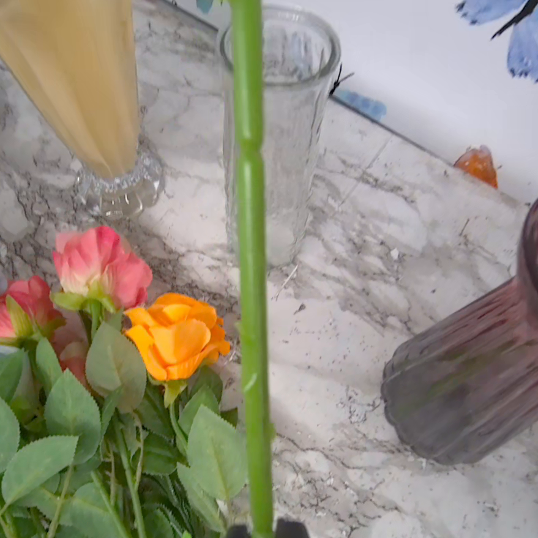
1. What's the spatial distance between the smoky purple vase located at (478, 377) and the orange rose located at (176, 333)?
a: 589 mm
b: 192 mm
c: 279 mm
d: 405 mm
b
2. Is the orange rose located at (176, 333) more than 20 mm in width?
a: Yes
b: No
a
3. Depth of the orange rose located at (176, 333) from the viewer?
a: 160 mm
b: 276 mm
b
4. What depth does the camera see the smoky purple vase at?
a: 986 mm
b: 496 mm
c: 1961 mm
d: 249 mm
d
